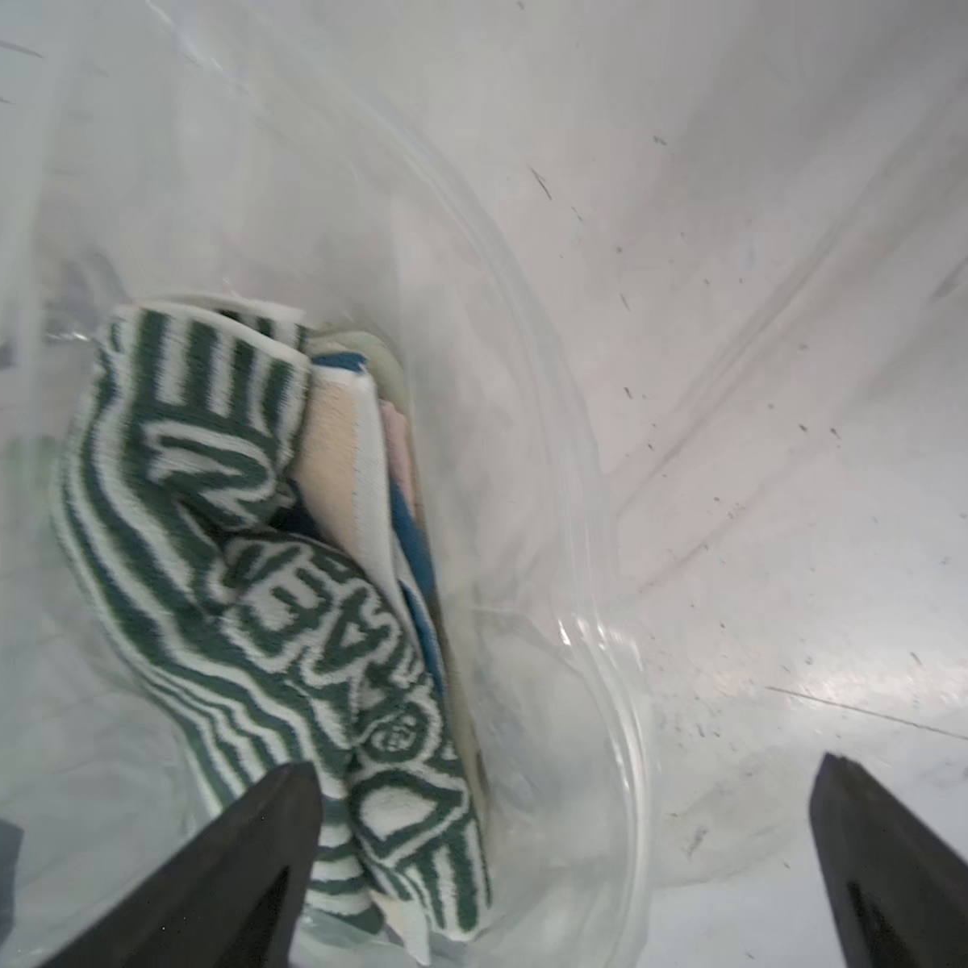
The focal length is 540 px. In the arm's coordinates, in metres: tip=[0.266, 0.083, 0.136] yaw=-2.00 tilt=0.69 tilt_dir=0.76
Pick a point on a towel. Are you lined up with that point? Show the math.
Towel: pixel (277, 586)
Spot straight below the gripper: (782, 573)
Offset right in the image ≈ -0.176 m
Offset up in the image ≈ -0.020 m
Image right, in the arm's axes = (cos(yaw), sin(yaw)) = (cos(-2.00), sin(-2.00)) = (-0.416, -0.909)
Image up, in the arm's axes = (-sin(yaw), cos(yaw)) = (0.909, -0.416)
Move = offset right · image right + offset up · image up = -0.176 · (-0.416, -0.909) + (-0.020) · (0.909, -0.416) = (0.055, 0.168) m
Goal = tip + move = (0.266, 0.083) + (0.055, 0.168) = (0.321, 0.251) m
Distance to move = √(0.055² + 0.168²) = 0.177 m
Lined up (within 0.02 m)? 0.177 ≥ 0.02, so no
